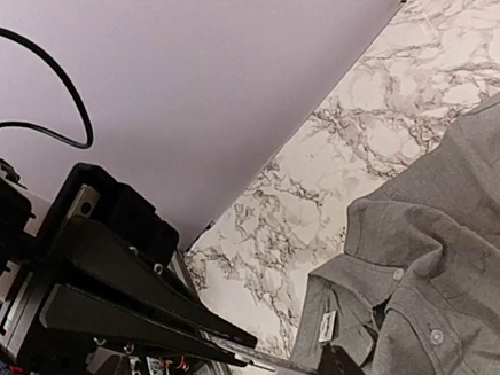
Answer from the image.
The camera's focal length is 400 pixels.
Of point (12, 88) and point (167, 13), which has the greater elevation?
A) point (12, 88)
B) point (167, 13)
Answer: A
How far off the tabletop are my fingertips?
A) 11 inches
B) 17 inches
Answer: A
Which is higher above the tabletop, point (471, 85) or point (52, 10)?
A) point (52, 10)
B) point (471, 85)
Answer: A
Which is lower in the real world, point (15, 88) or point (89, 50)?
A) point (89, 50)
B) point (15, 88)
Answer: A
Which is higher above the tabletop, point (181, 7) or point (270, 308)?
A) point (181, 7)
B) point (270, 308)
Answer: A
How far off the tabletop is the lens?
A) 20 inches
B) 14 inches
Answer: B
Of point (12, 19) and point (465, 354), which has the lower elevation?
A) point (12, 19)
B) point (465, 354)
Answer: B
